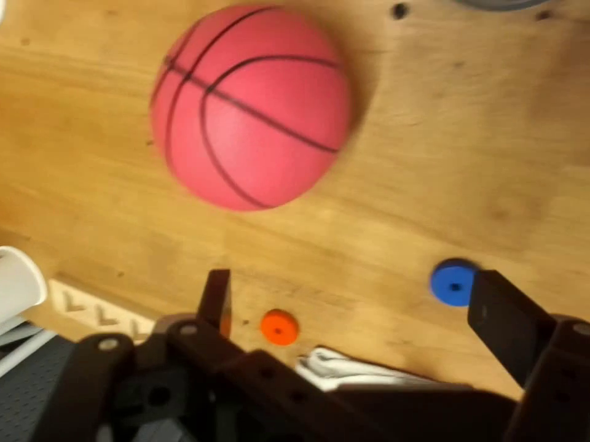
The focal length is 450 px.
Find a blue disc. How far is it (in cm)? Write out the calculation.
Position in the image: (453, 282)
Endpoints: (445, 304), (458, 258)
Apparent span = √((458 − 445)² + (304 − 258)²) = 48 px
True span ≈ 3.7 cm
Distance from the camera = focal length × true span ÷ apparent span = 450 × 3.7 ÷ 48 = 34.7 cm
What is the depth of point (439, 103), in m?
0.289
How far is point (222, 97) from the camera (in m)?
0.238
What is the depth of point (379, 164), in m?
0.324
